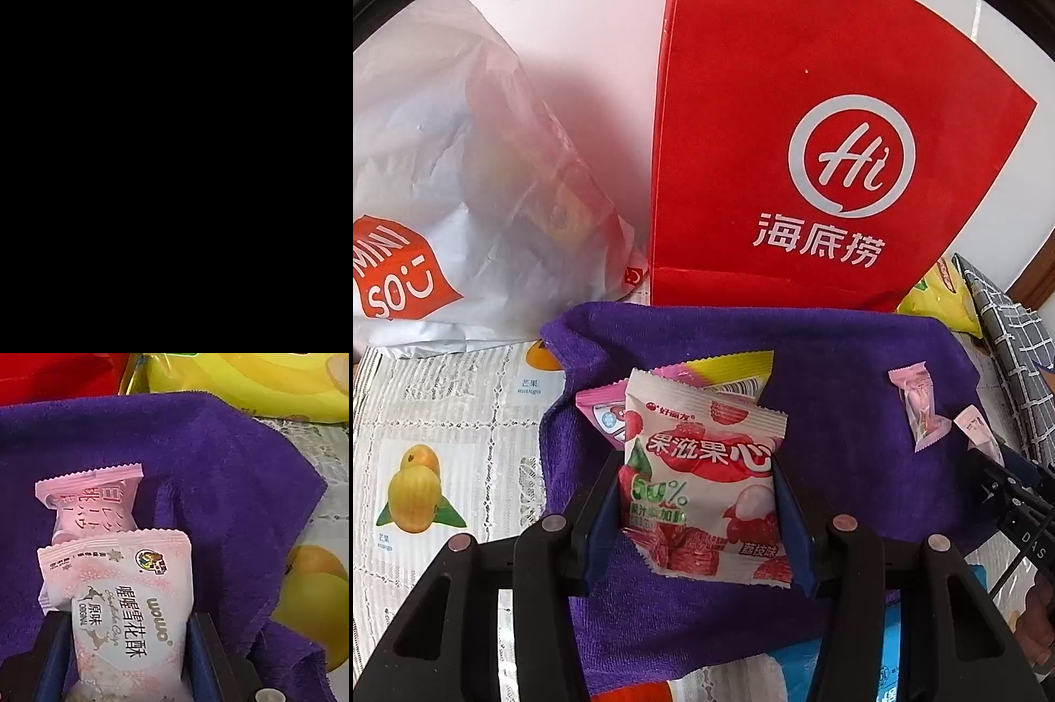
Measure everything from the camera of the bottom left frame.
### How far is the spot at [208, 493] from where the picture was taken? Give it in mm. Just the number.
187

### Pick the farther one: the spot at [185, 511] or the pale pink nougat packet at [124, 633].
spot at [185, 511]

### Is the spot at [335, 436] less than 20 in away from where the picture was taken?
yes

